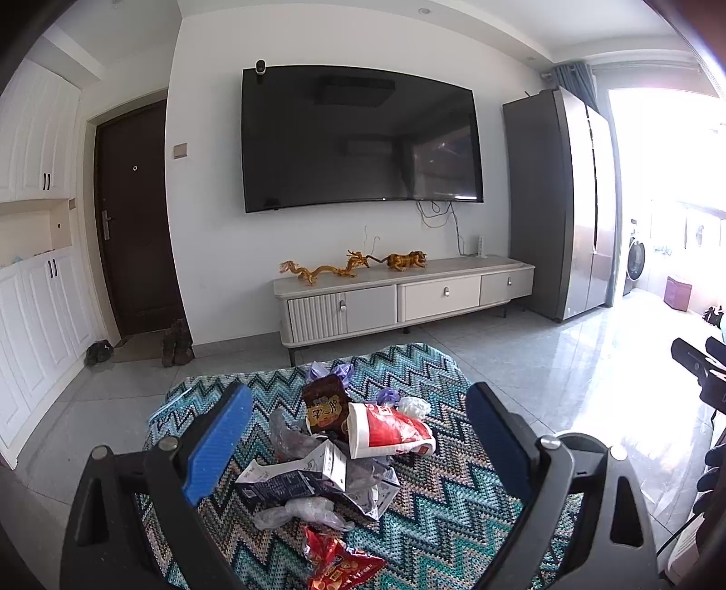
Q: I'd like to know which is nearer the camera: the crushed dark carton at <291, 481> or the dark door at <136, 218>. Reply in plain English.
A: The crushed dark carton is the nearer one.
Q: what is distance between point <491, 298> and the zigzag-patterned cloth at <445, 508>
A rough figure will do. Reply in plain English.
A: About 1.7 m.
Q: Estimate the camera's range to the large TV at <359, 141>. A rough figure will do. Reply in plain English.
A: About 1.4 m.
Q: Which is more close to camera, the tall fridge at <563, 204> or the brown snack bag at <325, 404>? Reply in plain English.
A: The brown snack bag is the nearer one.
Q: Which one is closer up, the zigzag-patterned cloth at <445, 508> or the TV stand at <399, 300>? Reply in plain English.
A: The zigzag-patterned cloth, it seems.
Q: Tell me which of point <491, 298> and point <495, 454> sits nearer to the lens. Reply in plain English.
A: Closer: point <495, 454>
